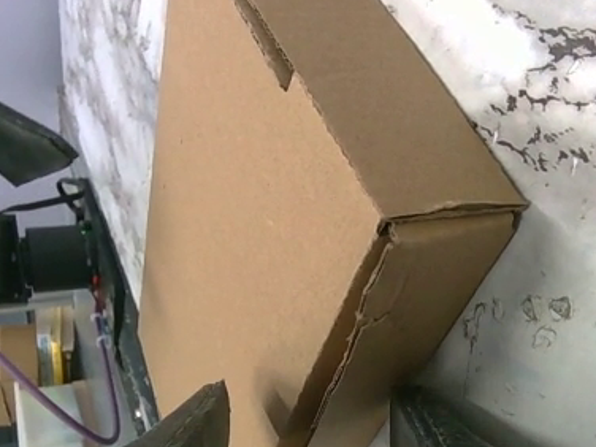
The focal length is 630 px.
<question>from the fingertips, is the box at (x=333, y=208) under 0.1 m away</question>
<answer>yes</answer>
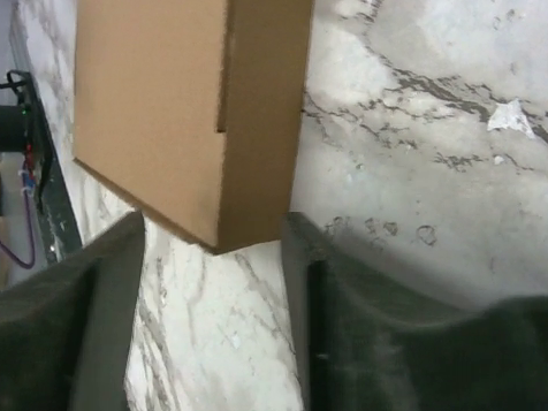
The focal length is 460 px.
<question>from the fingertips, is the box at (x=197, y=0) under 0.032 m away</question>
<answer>no</answer>
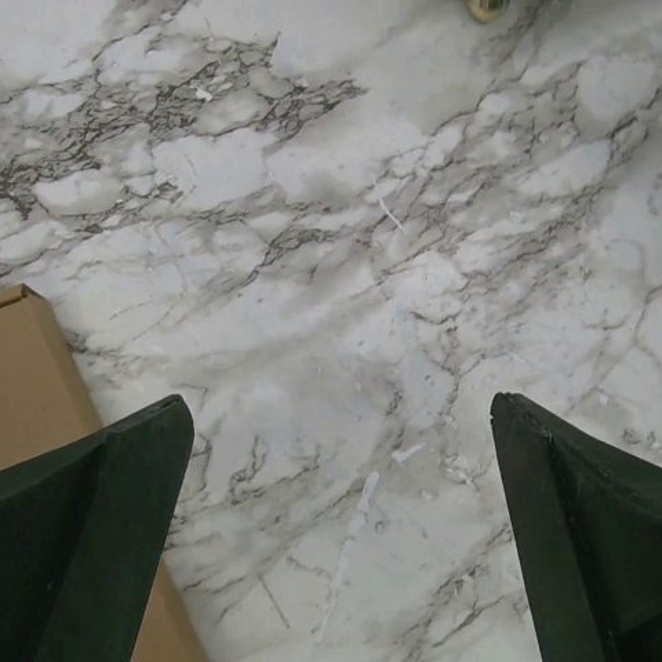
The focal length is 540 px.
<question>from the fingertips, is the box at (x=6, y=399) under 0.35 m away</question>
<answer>yes</answer>
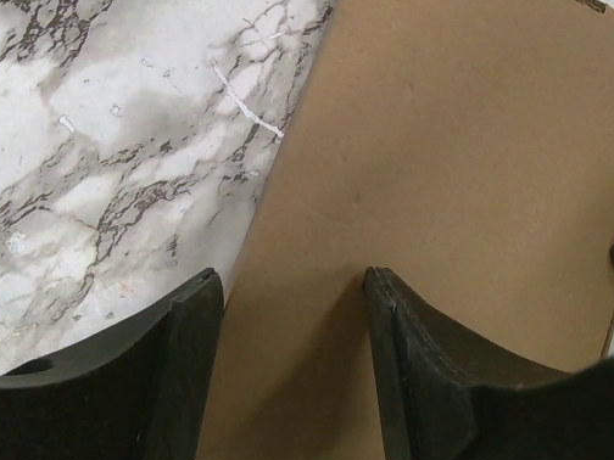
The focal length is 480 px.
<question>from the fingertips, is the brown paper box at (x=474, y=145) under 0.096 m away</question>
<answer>yes</answer>
